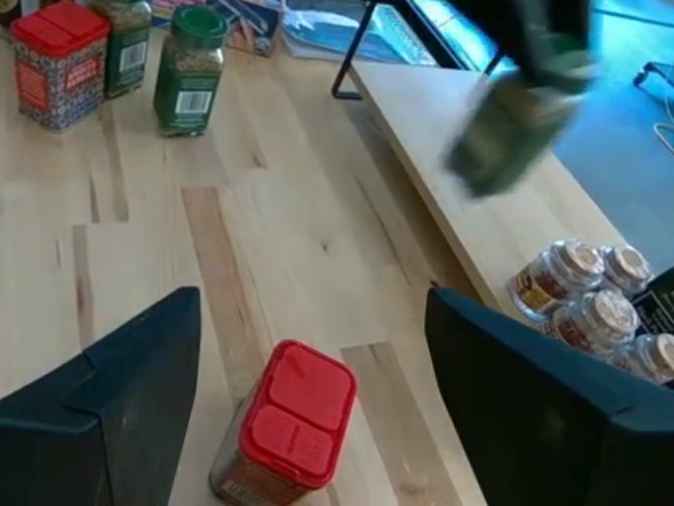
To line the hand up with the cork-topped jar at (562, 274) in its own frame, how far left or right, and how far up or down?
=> right 7.6 in; down 4.2 in
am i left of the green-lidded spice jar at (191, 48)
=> no
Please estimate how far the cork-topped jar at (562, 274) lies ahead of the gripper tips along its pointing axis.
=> about 9.0 in
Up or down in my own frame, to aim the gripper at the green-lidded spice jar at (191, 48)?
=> up
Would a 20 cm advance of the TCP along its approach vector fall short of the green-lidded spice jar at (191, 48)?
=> yes
